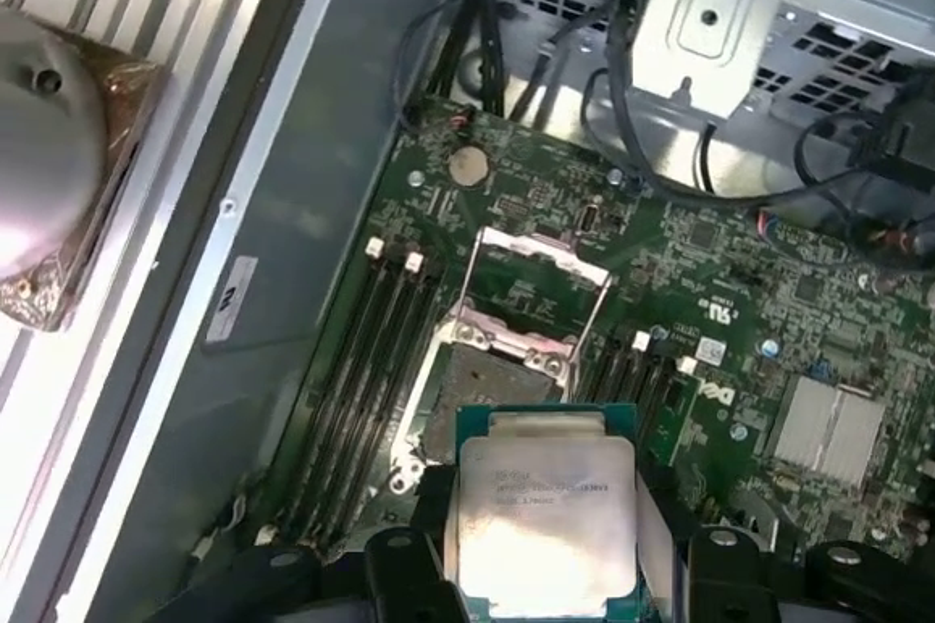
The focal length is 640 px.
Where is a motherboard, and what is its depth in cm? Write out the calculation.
Pixel: (787, 380)
Edge pixels: (332, 306), (907, 513)
Span in pixels = √((907 − 332)² + (513 − 306)²) = 611 px
Physical span ≈ 30.1 cm
Depth = focal length × physical span ÷ span in pixels = 640 × 30.1 ÷ 611 = 31.5 cm
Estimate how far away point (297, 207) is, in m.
0.240
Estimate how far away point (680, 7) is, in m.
0.247
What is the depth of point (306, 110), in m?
0.199
